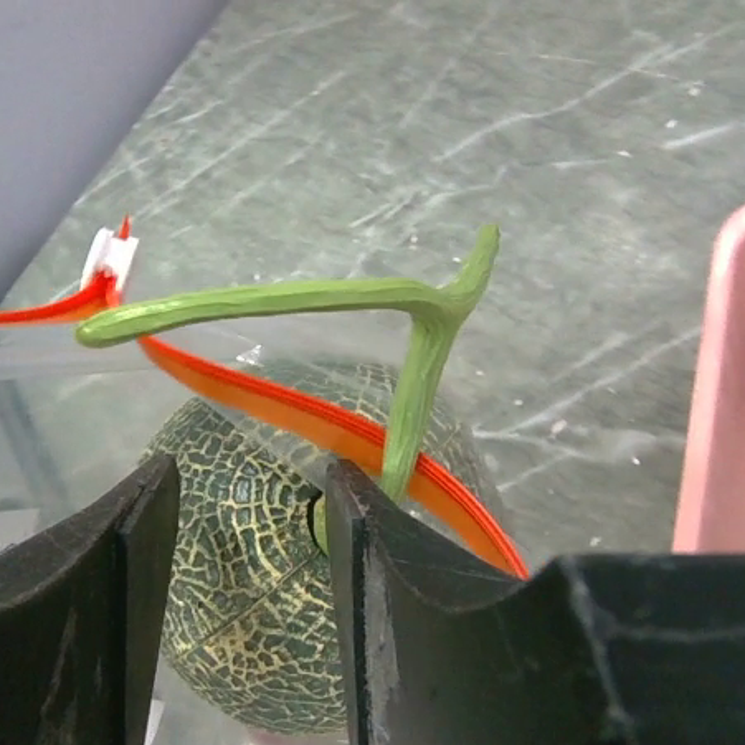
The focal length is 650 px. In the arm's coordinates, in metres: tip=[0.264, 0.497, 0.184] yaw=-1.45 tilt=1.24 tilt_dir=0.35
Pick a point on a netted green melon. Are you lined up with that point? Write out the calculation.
Netted green melon: pixel (251, 631)
Where the gripper would land if lowered vertically: (291, 472)
Gap right in the picture ≈ -0.016 m
Gap up in the picture ≈ -0.038 m
Picture right, in the arm's axes = (cos(yaw), sin(yaw)) = (cos(-1.45), sin(-1.45)) = (0.121, -0.993)
Picture up, in the arm's axes = (-sin(yaw), cos(yaw)) = (0.993, 0.121)
Move = gap right × picture right + gap up × picture up = -0.016 × (0.121, -0.993) + (-0.038) × (0.993, 0.121) = (-0.040, 0.011) m
Goal = tip + move = (0.264, 0.497) + (-0.040, 0.011) = (0.224, 0.508) m
Length of the move = √((-0.040)² + 0.011²) = 0.041 m
Lined up (within 0.02 m)? 0.041 ≥ 0.02, so no
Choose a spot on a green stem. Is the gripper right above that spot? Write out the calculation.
Green stem: pixel (438, 313)
Where the gripper would land if lowered vertically: (291, 472)
Gap right in the picture ≈ 0.045 m
Gap up in the picture ≈ 0.027 m
Picture right, in the arm's axes = (cos(yaw), sin(yaw)) = (cos(-1.45), sin(-1.45)) = (0.121, -0.993)
Picture up, in the arm's axes = (-sin(yaw), cos(yaw)) = (0.993, 0.121)
Move = gap right × picture right + gap up × picture up = 0.045 × (0.121, -0.993) + 0.027 × (0.993, 0.121) = (0.032, -0.041) m
Goal = tip + move = (0.264, 0.497) + (0.032, -0.041) = (0.296, 0.456) m
Length of the move = √(0.032² + (-0.041)²) = 0.052 m
Lined up (within 0.02 m)? 0.052 ≥ 0.02, so no
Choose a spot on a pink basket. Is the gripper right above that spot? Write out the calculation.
Pink basket: pixel (735, 499)
Where the gripper would land if lowered vertically: (291, 472)
Gap right in the picture ≈ 0.096 m
Gap up in the picture ≈ 0.003 m
Picture right, in the arm's axes = (cos(yaw), sin(yaw)) = (cos(-1.45), sin(-1.45)) = (0.121, -0.993)
Picture up, in the arm's axes = (-sin(yaw), cos(yaw)) = (0.993, 0.121)
Move = gap right × picture right + gap up × picture up = 0.096 × (0.121, -0.993) + 0.003 × (0.993, 0.121) = (0.015, -0.095) m
Goal = tip + move = (0.264, 0.497) + (0.015, -0.095) = (0.279, 0.402) m
Length of the move = √(0.015² + (-0.095)²) = 0.096 m
Lined up (within 0.02 m)? 0.096 ≥ 0.02, so no
